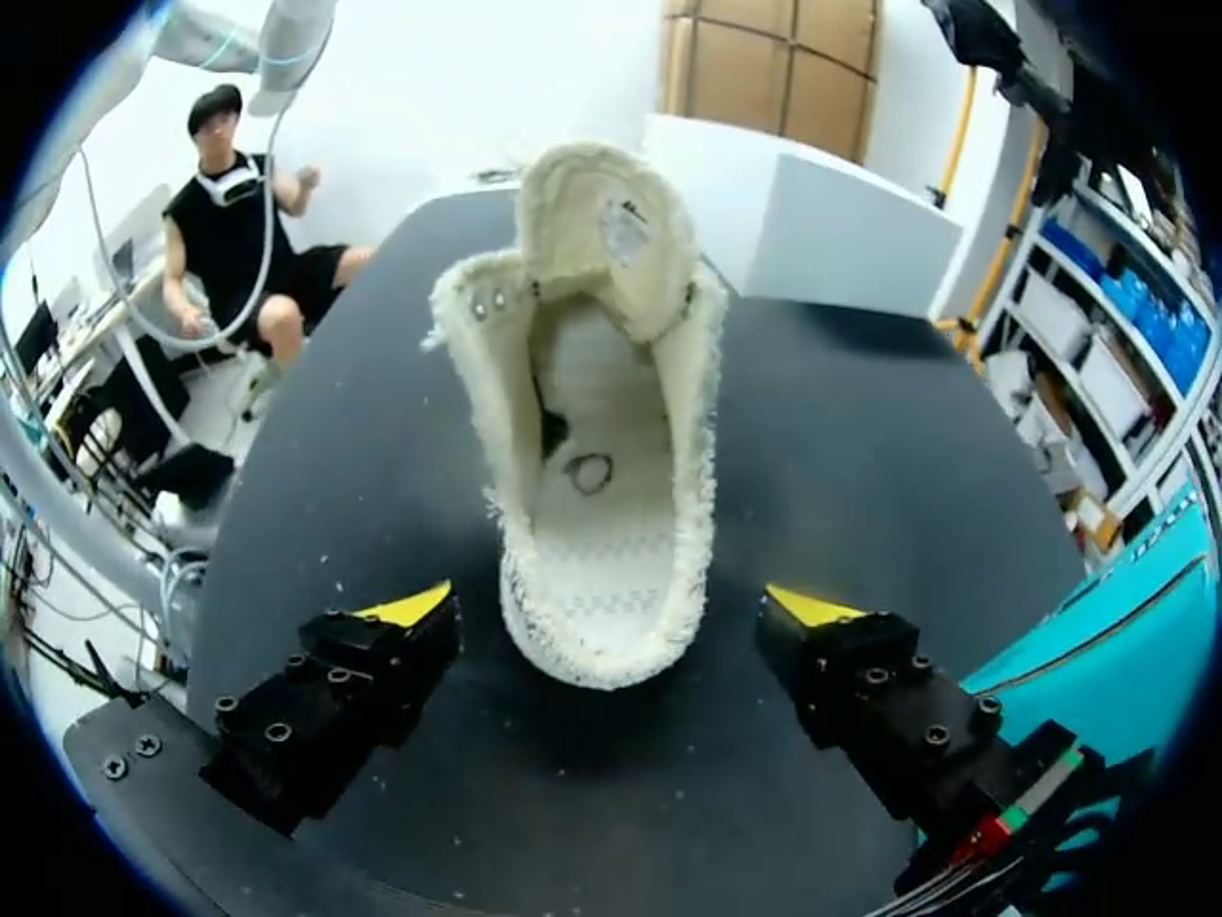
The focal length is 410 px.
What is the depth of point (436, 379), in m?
0.236
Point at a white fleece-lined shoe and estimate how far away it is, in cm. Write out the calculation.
Pixel: (617, 606)
Edges: (483, 447), (717, 381)
Size in pixels = sqrt((717 - 483)**2 + (447 - 381)**2) = 243 px
Real size ~ 7.9 cm
Distance from the camera = focal length * real size / size in pixels = 410 * 7.9 / 243 = 13.3 cm
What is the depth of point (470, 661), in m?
0.136
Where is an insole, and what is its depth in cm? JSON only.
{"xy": [604, 511], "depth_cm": 17.1}
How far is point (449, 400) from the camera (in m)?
0.224
